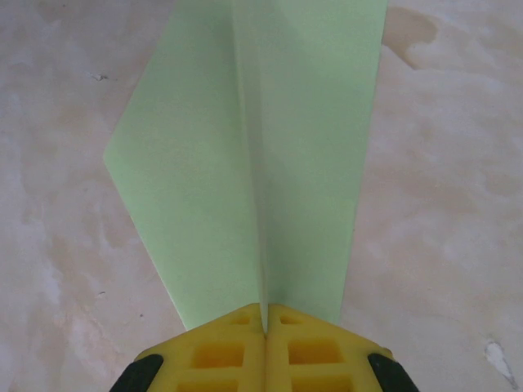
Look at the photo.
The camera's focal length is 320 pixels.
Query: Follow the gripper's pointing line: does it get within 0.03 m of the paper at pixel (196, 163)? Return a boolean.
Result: false
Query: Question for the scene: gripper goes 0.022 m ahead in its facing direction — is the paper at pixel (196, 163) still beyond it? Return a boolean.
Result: true
